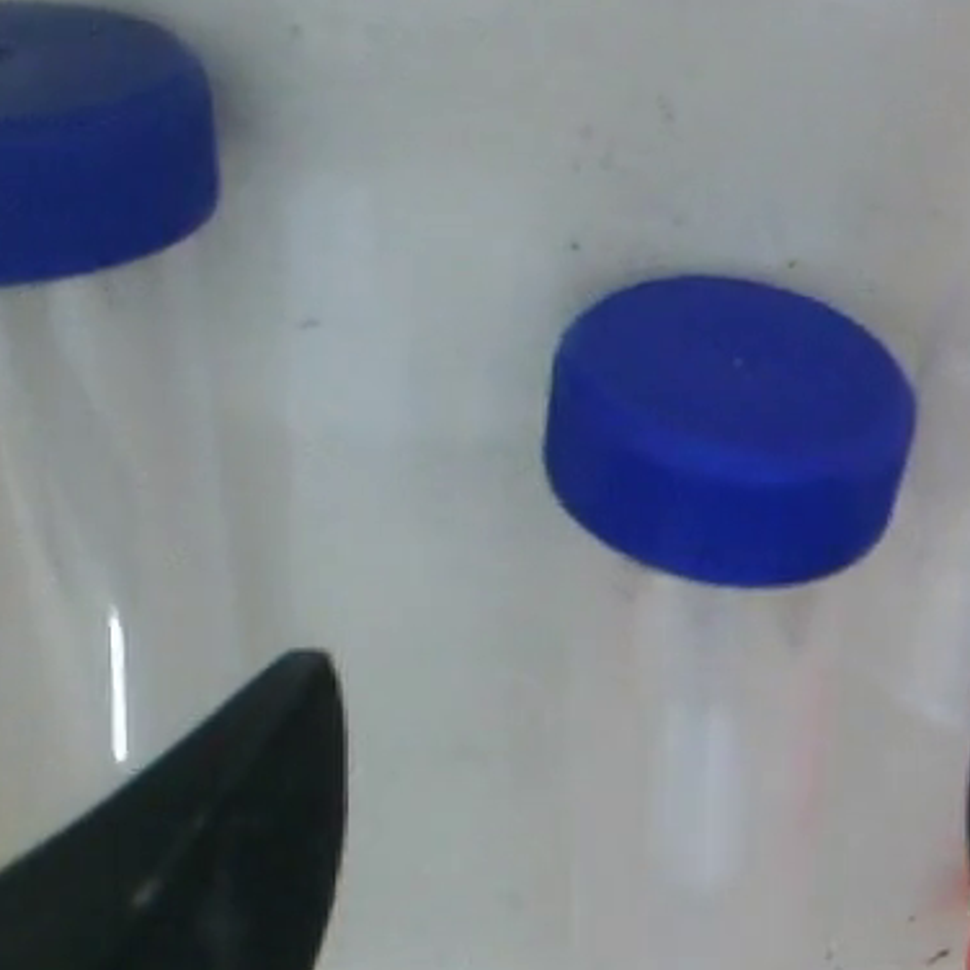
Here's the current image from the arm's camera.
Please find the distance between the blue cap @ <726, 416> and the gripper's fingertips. 3 cm
